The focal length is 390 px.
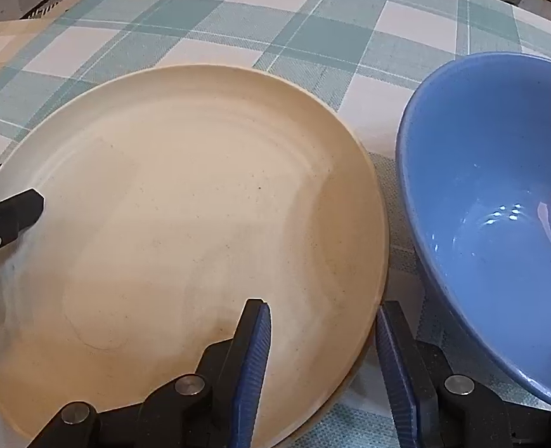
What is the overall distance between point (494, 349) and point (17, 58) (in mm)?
491

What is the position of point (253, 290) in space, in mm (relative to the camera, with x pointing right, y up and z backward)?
(-9, -27, -156)

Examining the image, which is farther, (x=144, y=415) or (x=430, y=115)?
(x=430, y=115)

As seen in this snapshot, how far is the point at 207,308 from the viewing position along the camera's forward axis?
15.4 centimetres

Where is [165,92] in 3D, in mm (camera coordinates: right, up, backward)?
(-60, 69, -194)

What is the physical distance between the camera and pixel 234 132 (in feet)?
0.624

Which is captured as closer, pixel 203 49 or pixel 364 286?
pixel 364 286

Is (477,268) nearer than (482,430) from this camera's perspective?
No

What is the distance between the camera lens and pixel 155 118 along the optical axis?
194mm

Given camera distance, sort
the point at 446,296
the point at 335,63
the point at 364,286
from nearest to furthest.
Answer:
the point at 446,296, the point at 364,286, the point at 335,63

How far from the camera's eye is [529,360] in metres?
0.155

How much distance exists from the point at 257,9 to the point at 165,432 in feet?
1.272

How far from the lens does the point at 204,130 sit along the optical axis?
19.2 centimetres

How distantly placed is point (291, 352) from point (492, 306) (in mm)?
115

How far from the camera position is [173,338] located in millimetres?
147

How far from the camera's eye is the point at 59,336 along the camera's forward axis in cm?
14.7

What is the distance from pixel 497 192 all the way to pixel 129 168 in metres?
0.201

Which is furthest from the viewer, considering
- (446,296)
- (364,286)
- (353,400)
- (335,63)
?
(335,63)

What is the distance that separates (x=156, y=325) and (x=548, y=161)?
225 millimetres

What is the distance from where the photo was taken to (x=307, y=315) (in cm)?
14.3

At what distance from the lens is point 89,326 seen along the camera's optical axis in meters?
0.151

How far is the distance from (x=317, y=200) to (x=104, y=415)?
121mm

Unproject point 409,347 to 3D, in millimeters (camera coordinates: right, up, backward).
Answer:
(32, -30, -86)
